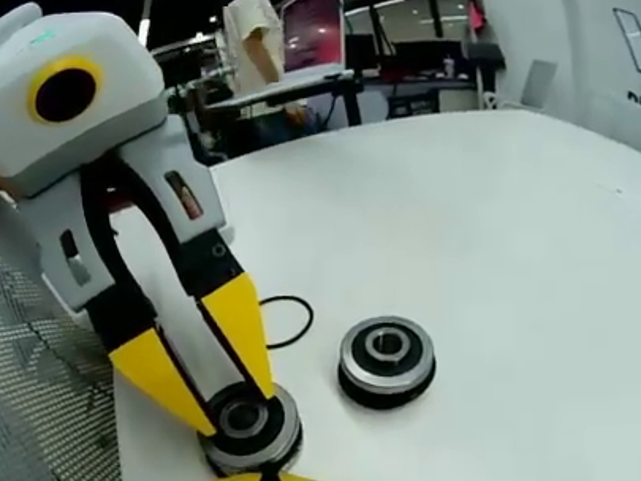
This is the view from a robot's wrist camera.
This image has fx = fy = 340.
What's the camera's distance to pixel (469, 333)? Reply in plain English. Pixel (469, 333) is at a depth of 15.7 cm.
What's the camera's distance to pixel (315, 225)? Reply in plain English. Pixel (315, 225) is at a depth of 27.8 cm.
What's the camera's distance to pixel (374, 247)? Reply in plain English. Pixel (374, 247) is at a depth of 23.7 cm.
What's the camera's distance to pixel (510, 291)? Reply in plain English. Pixel (510, 291) is at a depth of 17.8 cm.
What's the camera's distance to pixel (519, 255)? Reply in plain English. Pixel (519, 255) is at a depth of 20.8 cm.
